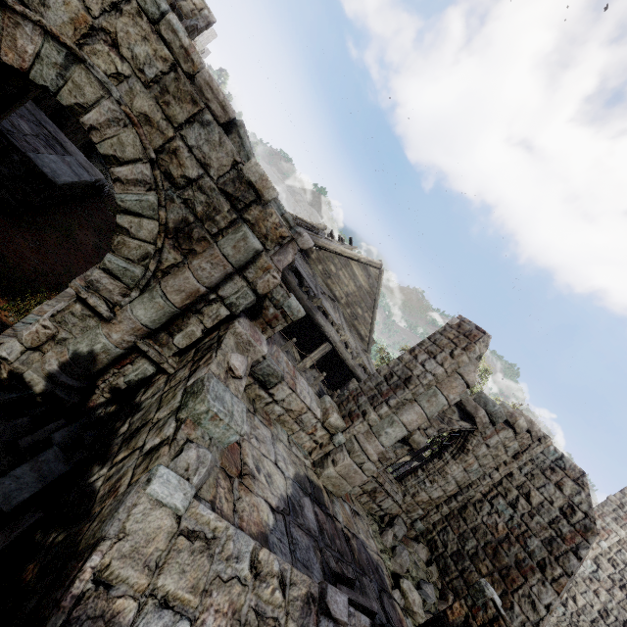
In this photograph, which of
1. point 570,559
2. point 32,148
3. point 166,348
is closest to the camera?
point 166,348

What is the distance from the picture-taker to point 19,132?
711 centimetres

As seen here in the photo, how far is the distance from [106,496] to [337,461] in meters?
5.36

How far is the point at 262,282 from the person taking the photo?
4840mm

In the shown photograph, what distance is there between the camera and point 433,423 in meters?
9.24

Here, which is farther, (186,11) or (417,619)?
(186,11)

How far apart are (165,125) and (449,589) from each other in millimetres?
12719

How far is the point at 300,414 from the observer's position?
7.53 m

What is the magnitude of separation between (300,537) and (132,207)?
5577 millimetres

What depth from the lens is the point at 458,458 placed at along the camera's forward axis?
32.1 feet

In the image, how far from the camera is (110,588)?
1.61m

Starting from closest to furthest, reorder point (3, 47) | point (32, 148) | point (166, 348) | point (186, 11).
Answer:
point (3, 47) < point (166, 348) < point (32, 148) < point (186, 11)

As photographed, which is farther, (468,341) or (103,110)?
(468,341)

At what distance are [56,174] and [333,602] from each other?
31.2 ft

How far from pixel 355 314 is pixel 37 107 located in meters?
14.1

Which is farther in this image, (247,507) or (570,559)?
(570,559)

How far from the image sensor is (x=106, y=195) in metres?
13.9

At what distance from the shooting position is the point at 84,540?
2.01 meters

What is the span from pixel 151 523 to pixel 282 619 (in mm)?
1158

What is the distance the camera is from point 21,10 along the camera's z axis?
3.15 meters

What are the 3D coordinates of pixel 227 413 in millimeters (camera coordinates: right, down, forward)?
(-1049, 1229, 3836)

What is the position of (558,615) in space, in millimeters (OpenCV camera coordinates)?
(10947, 13482, 13984)

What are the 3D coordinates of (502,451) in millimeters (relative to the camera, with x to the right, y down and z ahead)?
(6072, 4432, 10094)
